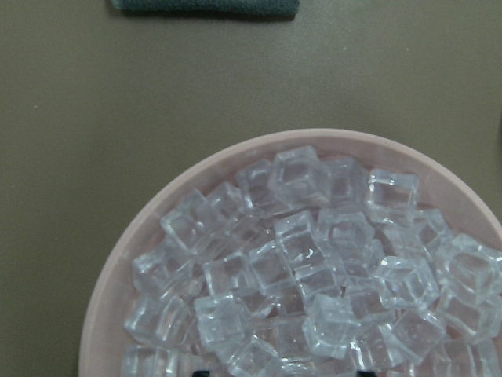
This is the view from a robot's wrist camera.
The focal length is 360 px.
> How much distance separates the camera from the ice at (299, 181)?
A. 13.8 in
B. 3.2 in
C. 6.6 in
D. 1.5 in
C
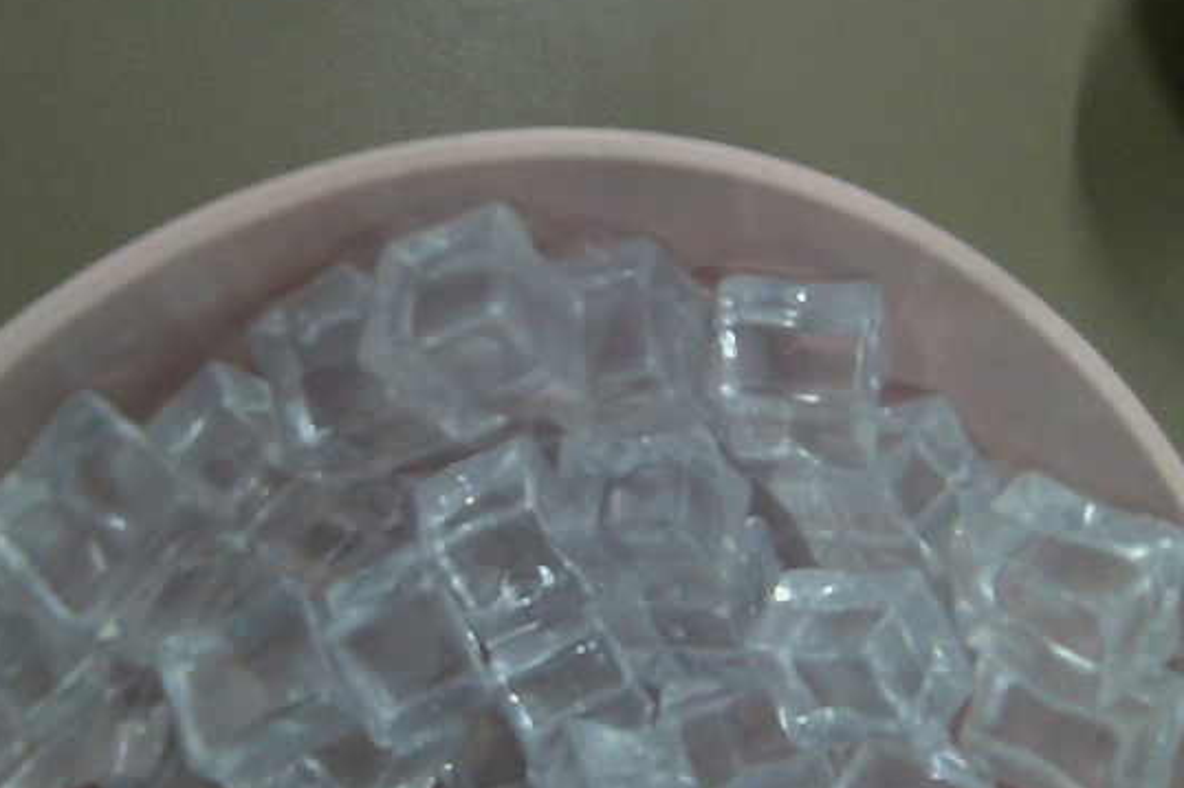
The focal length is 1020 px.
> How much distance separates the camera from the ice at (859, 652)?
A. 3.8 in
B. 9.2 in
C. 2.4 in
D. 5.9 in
D
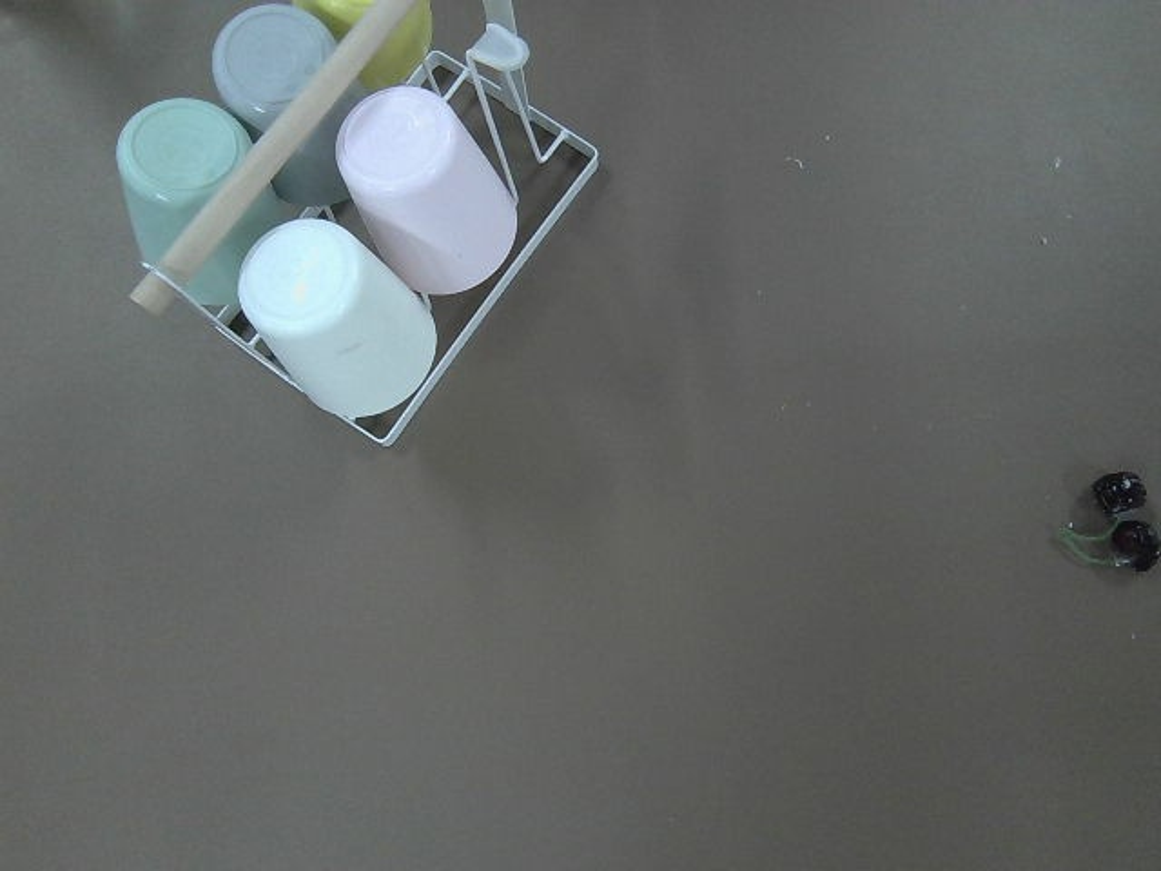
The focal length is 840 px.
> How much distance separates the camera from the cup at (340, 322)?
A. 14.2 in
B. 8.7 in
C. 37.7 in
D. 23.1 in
A
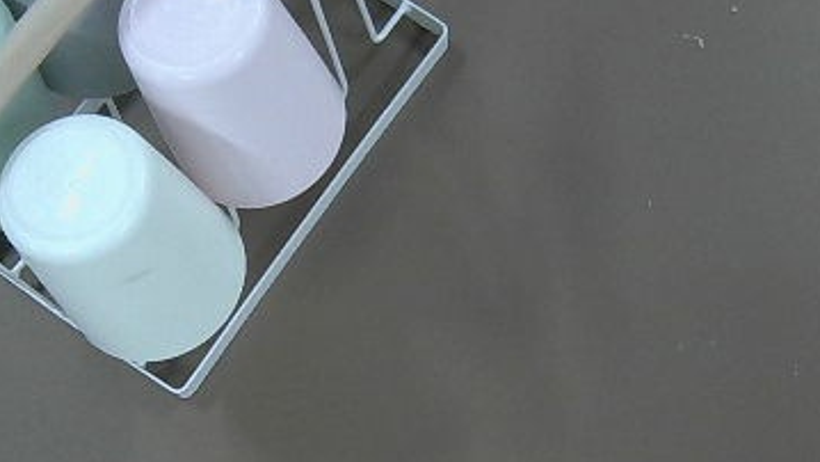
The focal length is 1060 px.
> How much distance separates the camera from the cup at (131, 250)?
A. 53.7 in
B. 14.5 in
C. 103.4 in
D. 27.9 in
B
